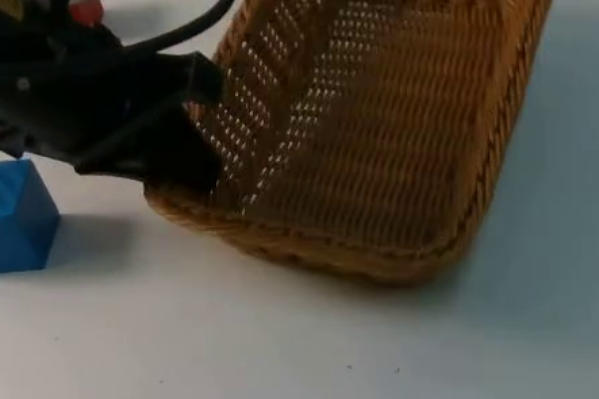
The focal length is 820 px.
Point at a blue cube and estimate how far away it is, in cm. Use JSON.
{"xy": [11, 213], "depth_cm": 48.7}
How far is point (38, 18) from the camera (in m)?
0.39
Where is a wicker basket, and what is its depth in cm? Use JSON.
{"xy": [375, 57], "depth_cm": 62.5}
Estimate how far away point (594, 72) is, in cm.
61.6
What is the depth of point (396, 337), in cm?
47.2
